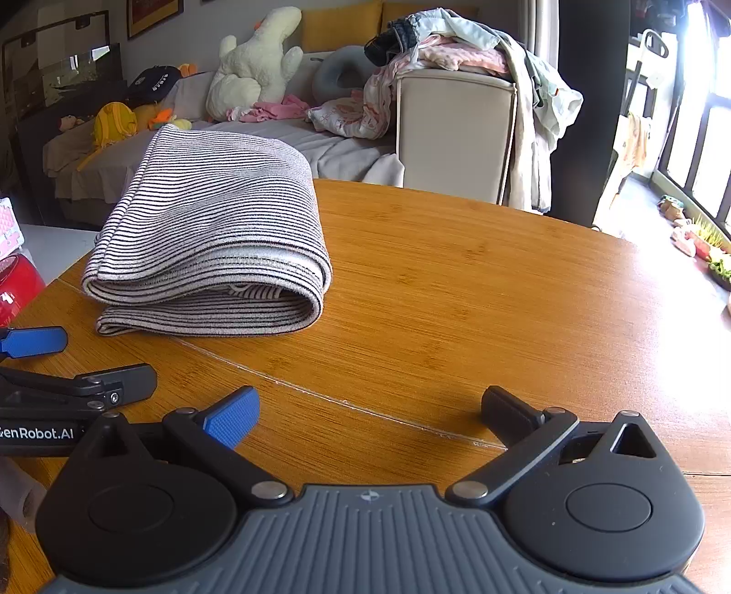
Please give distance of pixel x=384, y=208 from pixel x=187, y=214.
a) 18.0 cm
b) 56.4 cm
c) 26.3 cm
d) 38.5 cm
a
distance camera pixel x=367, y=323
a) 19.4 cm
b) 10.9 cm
a
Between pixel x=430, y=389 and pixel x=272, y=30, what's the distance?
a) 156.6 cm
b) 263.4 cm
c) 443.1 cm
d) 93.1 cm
a
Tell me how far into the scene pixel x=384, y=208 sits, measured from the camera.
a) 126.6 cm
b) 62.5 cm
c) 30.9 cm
c
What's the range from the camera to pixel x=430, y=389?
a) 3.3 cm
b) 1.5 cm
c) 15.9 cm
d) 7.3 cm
c
